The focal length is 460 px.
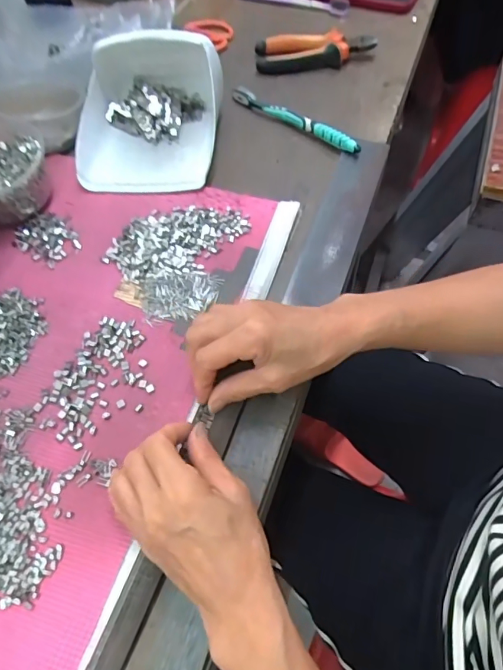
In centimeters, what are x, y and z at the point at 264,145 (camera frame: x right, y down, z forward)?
(1.5, -22.6, 54.6)

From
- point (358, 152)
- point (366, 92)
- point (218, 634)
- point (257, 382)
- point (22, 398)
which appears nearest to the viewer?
point (218, 634)

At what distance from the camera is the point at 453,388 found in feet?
1.756

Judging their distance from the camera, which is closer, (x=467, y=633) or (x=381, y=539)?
(x=467, y=633)

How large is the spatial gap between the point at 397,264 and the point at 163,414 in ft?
3.154

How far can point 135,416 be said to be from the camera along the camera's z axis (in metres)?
0.379

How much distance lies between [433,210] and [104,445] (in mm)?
836

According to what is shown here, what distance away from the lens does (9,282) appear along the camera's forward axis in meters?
0.453

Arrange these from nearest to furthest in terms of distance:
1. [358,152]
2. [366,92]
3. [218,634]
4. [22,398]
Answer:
[218,634] < [22,398] < [358,152] < [366,92]

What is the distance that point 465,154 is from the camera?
0.800 meters

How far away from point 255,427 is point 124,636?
0.552ft

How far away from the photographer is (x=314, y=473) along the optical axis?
603 millimetres

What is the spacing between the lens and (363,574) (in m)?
0.524

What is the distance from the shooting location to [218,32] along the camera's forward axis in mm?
644

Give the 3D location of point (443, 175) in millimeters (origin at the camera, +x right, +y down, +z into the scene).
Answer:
(359, -298, 856)

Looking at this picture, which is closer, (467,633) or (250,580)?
(250,580)

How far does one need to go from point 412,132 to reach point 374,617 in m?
1.385

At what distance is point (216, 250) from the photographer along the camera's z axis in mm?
454

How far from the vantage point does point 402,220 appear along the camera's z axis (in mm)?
988

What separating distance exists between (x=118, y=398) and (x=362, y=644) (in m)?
0.365

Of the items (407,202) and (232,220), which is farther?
(407,202)

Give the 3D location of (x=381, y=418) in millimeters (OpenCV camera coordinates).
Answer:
(163, 105, 575)

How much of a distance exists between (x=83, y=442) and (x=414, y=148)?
4.876 feet
